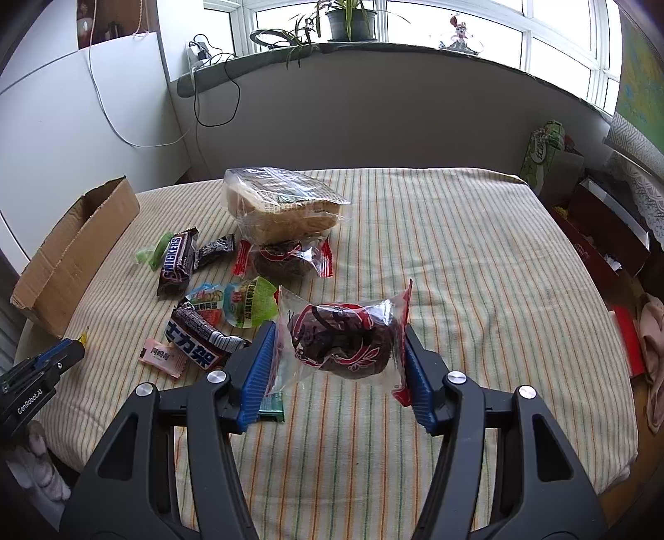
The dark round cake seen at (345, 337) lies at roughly 3.7 in from the camera.
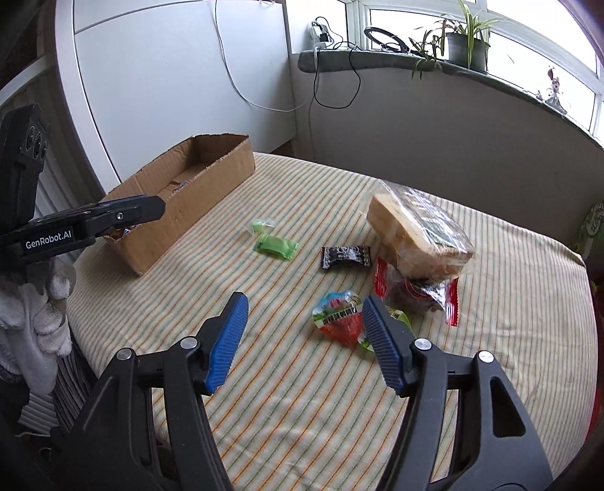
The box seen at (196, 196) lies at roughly 10.9 in from the camera.
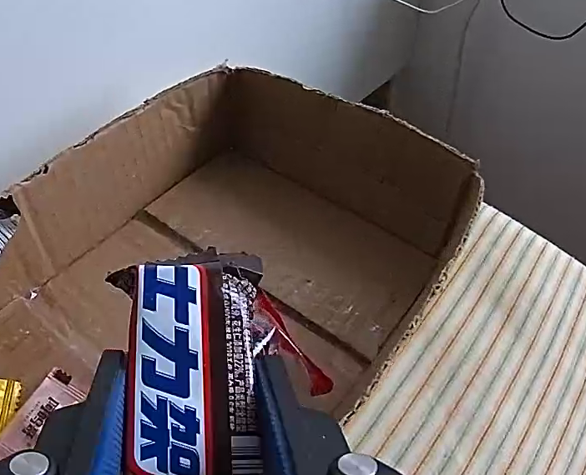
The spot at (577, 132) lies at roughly 23.1 in from the camera.
